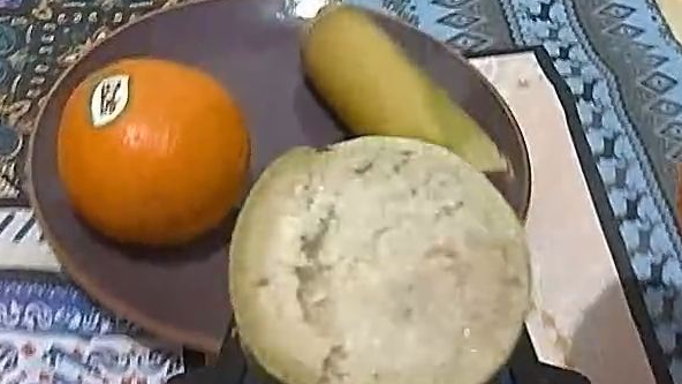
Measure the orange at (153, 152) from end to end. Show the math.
Actual size ≈ 6.1 cm
Edge pixels: (153, 59), (153, 245)
Size in pixels = 245 - 59 = 186 px
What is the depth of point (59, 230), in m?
0.223
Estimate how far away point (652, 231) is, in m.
0.282
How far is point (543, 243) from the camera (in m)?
0.273
